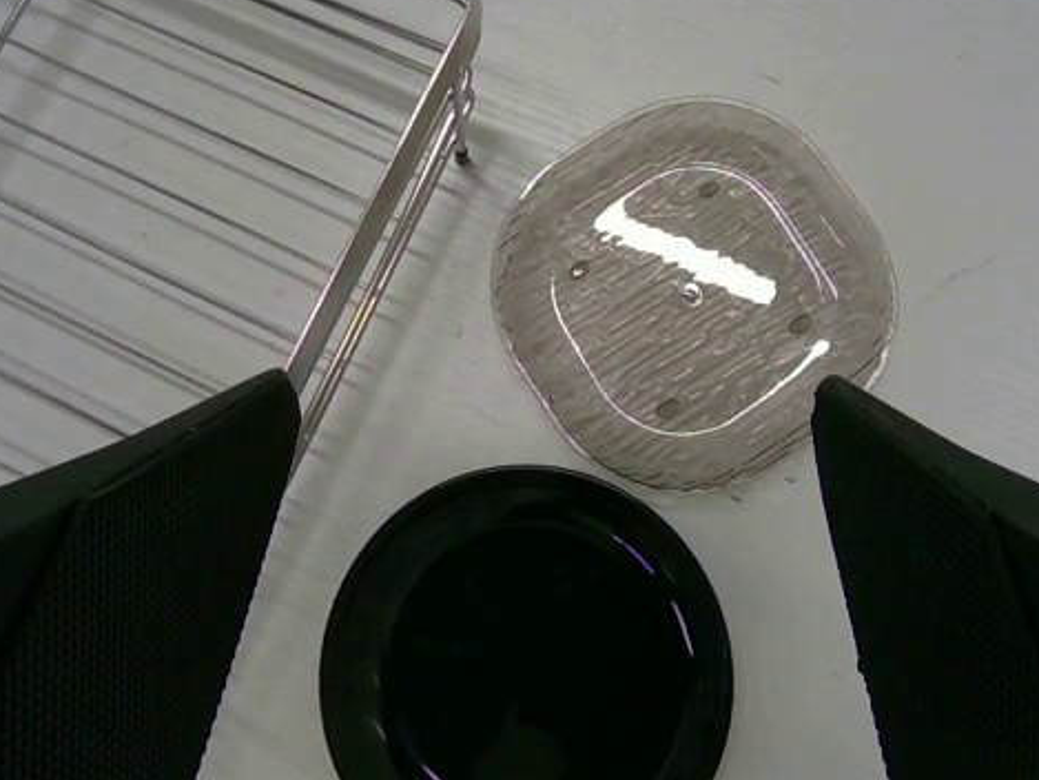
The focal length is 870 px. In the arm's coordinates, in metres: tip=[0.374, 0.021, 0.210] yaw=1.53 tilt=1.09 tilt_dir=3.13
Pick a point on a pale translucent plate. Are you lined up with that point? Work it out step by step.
Pale translucent plate: at (690, 269)
Going straight down, the gripper lands at: (597, 443)
Error right in the picture: about 0.037 m
Error up in the picture: about 0.071 m
Picture right, in the arm's axes = (cos(yaw), sin(yaw)) = (cos(1.53), sin(1.53)) = (0.041, 0.999)
Picture up, in the arm's axes = (-sin(yaw), cos(yaw)) = (-0.999, 0.041)
Move = error right * picture right + error up * picture up = 0.037 * (0.041, 0.999) + 0.071 * (-0.999, 0.041) = (-0.069, 0.040) m
New position = tip + move = (0.374, 0.021) + (-0.069, 0.040) = (0.305, 0.061) m
Distance to move = sqrt((-0.069)^2 + 0.040^2) = 0.080 m
Lined up (within 0.02 m)? 0.080 >= 0.02, so no
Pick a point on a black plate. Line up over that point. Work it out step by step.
Black plate: at (528, 657)
Going straight down, the gripper lands at: (597, 443)
Error right in the picture: about -0.024 m
Error up in the picture: about -0.078 m
Picture right, in the arm's axes = (cos(yaw), sin(yaw)) = (cos(1.53), sin(1.53)) = (0.041, 0.999)
Picture up, in the arm's axes = (-sin(yaw), cos(yaw)) = (-0.999, 0.041)
Move = error right * picture right + error up * picture up = -0.024 * (0.041, 0.999) + (-0.078) * (-0.999, 0.041) = (0.077, -0.027) m
New position = tip + move = (0.374, 0.021) + (0.077, -0.027) = (0.451, -0.006) m
Distance to move = sqrt(0.077^2 + (-0.027)^2) = 0.082 m
Lined up to begin with (within 0.02 m)? 0.082 >= 0.02, so no
